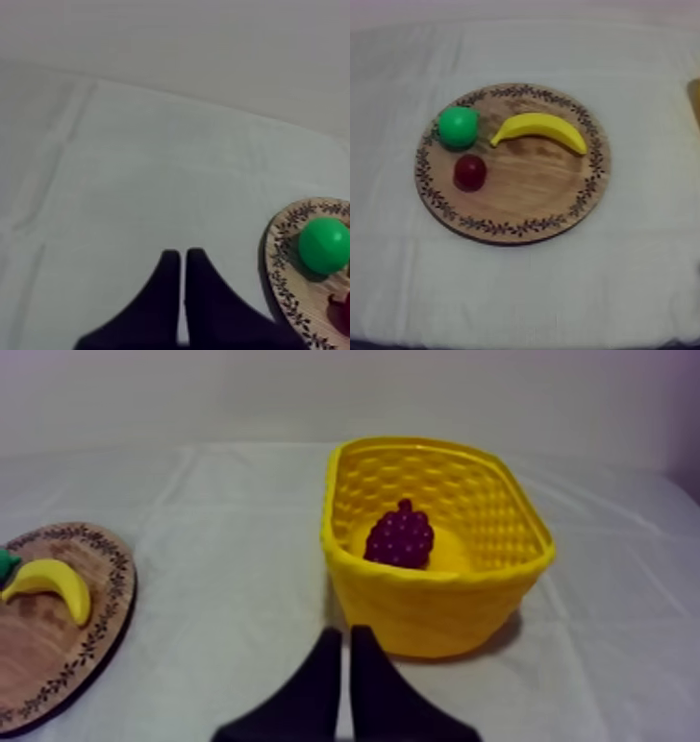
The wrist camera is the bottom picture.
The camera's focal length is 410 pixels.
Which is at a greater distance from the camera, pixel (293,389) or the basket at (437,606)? pixel (293,389)
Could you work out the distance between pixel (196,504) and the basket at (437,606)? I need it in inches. 14.0 in
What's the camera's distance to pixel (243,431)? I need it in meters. 0.612 m
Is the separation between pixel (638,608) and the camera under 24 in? yes
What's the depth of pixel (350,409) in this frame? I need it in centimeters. 60.1 cm
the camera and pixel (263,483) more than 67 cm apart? no
